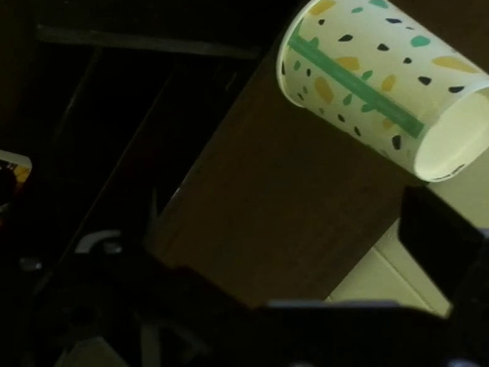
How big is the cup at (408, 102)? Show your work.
True size ≈ 12.8 cm
Edges: (297, 15), (477, 156)
Size in pixels = √((477 − 297)² + (156 − 15)²) = 229 px
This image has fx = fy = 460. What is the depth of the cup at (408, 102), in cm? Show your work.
Distance = focal length × true size ÷ size in pixels = 460 × 12.8 ÷ 229 = 25.7 cm
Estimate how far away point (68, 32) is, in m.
0.26
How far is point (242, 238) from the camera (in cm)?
38.7
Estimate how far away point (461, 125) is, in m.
0.23
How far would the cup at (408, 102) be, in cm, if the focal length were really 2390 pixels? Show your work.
Distance = focal length × true size ÷ size in pixels = 2390 × 12.8 ÷ 229 = 133.6 cm
